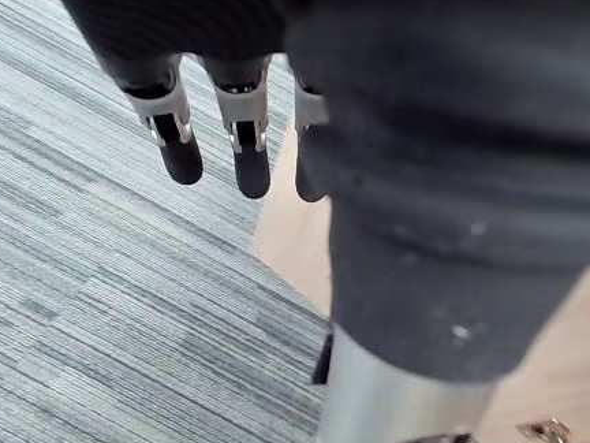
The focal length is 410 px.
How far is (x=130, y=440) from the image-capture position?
0.47m

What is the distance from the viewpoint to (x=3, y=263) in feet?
1.82

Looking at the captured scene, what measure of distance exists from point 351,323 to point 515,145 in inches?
1.49

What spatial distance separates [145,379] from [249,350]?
141 mm

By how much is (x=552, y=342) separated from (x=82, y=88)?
0.80 metres

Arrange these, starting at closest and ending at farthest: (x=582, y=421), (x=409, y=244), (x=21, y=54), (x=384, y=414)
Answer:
1. (x=409, y=244)
2. (x=384, y=414)
3. (x=582, y=421)
4. (x=21, y=54)

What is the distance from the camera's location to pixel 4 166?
0.64m

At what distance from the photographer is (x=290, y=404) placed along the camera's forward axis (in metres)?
0.55

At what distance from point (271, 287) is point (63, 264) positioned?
29.4 cm

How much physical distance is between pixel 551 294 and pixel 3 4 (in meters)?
1.04

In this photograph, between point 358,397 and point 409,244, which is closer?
point 409,244

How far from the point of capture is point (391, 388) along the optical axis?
0.07 m

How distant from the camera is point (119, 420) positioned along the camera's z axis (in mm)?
483

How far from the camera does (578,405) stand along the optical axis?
38.1 centimetres

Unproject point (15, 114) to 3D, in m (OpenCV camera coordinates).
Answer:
(-0.450, -0.170, 0.695)

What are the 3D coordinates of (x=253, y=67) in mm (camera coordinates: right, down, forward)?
(-12, -43, 123)

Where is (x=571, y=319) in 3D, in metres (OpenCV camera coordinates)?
(0.227, 0.080, 0.332)

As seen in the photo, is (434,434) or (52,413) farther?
(52,413)

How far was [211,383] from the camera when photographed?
535 millimetres

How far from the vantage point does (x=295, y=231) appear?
0.50 meters

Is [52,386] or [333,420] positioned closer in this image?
[333,420]

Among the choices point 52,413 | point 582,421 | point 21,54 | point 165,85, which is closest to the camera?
point 165,85

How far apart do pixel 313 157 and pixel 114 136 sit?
29.25 inches
